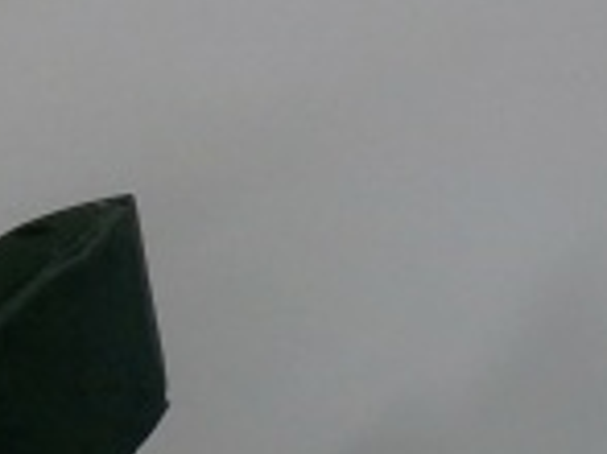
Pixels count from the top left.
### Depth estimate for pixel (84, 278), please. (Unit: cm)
8.7

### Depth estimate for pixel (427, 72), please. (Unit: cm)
19.9

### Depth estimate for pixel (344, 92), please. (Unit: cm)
19.4

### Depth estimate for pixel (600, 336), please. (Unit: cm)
16.1

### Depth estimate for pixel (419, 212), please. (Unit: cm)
17.6

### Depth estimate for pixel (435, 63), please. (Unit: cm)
20.0

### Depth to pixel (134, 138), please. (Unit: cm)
18.5

